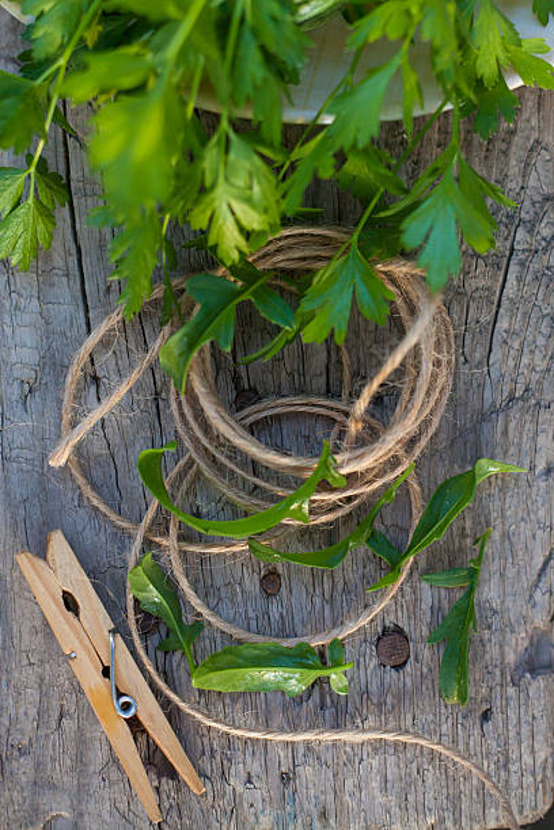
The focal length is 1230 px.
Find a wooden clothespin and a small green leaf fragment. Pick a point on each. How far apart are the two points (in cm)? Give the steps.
Wooden clothespin: at (95, 658), depth ~ 30.6 cm
Small green leaf fragment: at (251, 522), depth ~ 29.0 cm
Gap across the image ~ 5.3 cm
Depth gap = 30.6 - 29.0 = 1.6 cm
Distance = sqrt(gap across the image**2 + depth gap**2) = sqrt(5.3**2 + 1.6**2) = 5.5 cm
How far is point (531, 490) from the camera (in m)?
0.32
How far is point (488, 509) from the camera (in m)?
0.32
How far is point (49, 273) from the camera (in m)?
0.31
